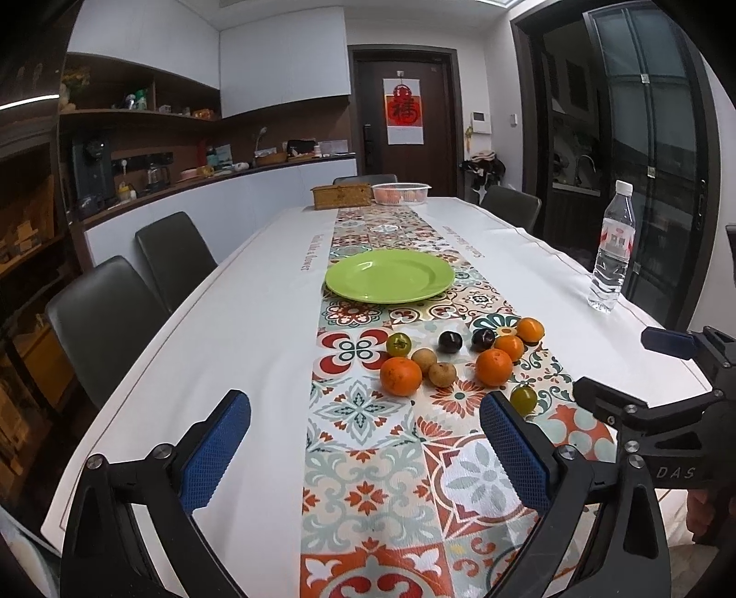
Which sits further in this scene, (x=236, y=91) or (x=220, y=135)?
(x=220, y=135)

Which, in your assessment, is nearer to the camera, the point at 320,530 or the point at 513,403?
the point at 320,530

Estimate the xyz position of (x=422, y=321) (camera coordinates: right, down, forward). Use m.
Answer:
(0.078, 0.012, 0.377)

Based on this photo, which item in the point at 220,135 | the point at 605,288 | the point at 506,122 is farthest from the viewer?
the point at 220,135

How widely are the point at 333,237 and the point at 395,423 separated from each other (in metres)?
0.622

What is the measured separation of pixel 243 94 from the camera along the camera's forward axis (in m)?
1.516

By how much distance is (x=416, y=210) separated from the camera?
1024 millimetres

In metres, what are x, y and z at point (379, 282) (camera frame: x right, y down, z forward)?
(0.025, -0.050, 0.476)

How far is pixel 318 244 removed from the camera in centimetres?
71.3

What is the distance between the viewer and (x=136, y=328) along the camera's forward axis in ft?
2.078

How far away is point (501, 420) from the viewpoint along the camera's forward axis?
0.090 meters

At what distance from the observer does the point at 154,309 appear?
28.10 inches

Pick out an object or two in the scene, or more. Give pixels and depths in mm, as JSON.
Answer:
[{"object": "patterned table runner", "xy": [368, 460], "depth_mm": 209}, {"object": "empty green plate", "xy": [389, 275], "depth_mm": 498}, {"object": "plastic tub", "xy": [400, 192], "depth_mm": 1127}, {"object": "wicker box", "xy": [341, 196], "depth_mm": 1143}]

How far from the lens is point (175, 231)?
96.8 centimetres

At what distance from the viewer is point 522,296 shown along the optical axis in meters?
0.417

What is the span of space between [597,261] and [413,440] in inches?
16.26

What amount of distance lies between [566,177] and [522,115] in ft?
3.457

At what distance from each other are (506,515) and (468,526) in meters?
0.031
